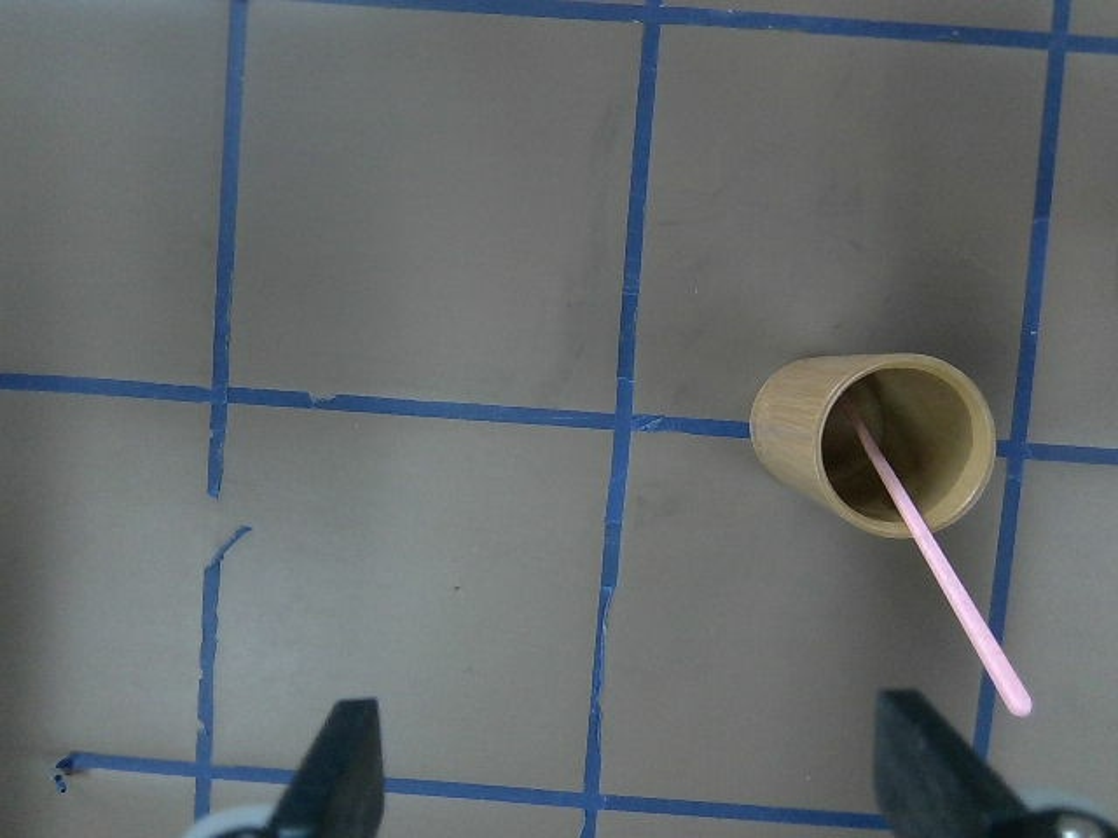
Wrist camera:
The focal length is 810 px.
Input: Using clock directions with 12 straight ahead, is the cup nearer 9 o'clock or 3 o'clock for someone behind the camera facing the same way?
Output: 3 o'clock
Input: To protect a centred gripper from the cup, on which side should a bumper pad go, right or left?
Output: right
